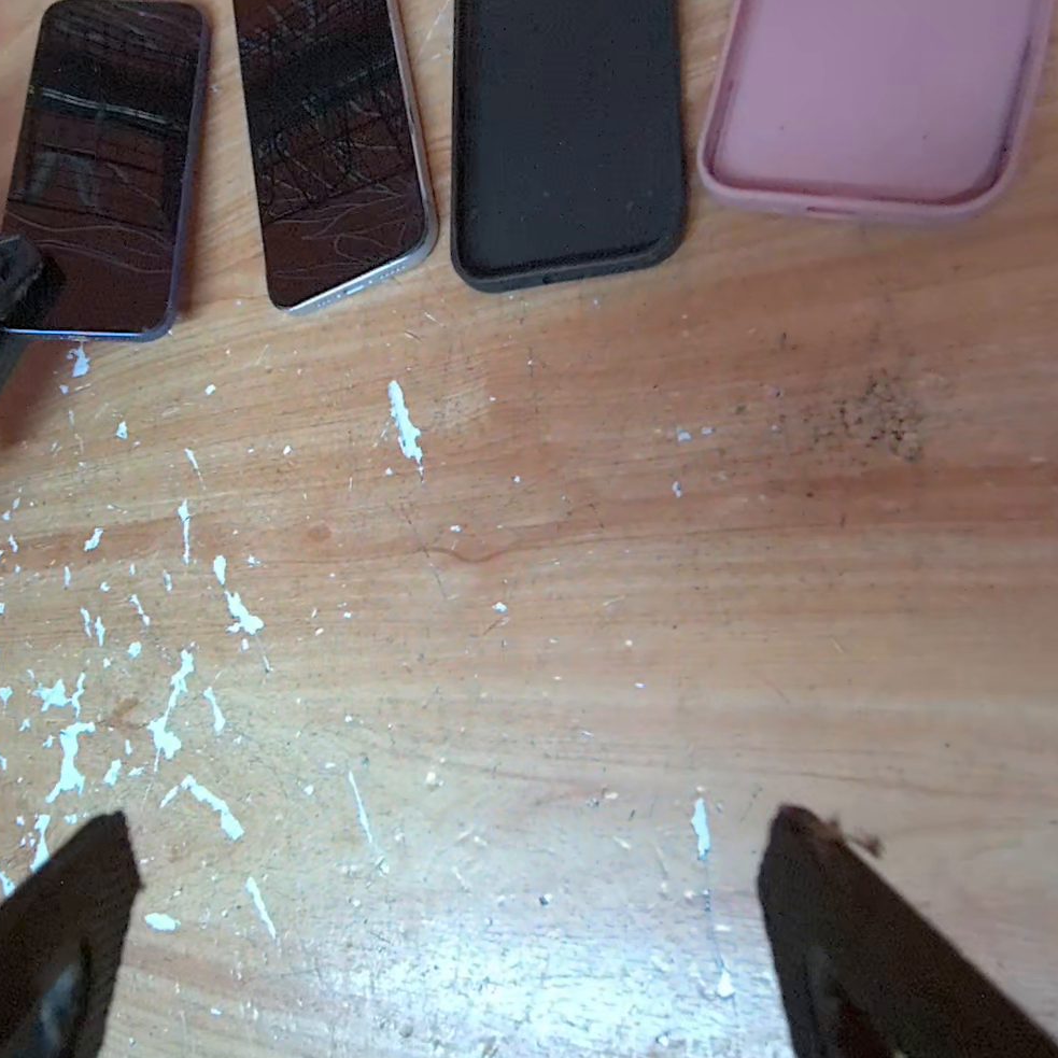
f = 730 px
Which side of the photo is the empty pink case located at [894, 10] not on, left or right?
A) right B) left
B
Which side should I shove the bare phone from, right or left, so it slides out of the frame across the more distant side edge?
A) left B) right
A
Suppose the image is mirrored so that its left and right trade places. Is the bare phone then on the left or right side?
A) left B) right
B
